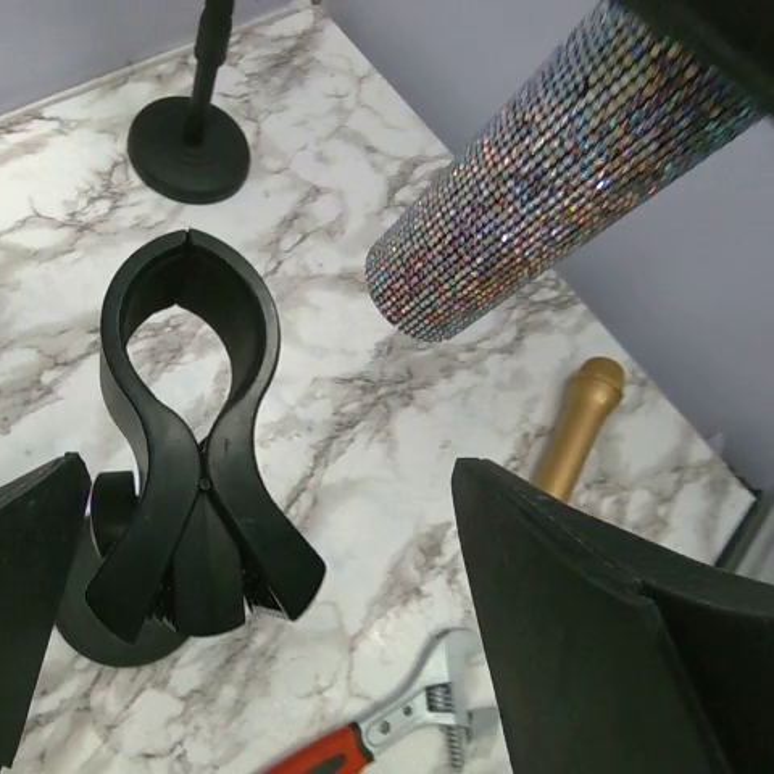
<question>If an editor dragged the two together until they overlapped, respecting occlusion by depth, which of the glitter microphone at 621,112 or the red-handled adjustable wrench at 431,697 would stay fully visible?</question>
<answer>the glitter microphone</answer>
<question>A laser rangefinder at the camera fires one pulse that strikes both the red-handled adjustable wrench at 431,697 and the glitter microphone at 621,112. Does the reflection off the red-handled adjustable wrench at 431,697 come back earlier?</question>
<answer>no</answer>
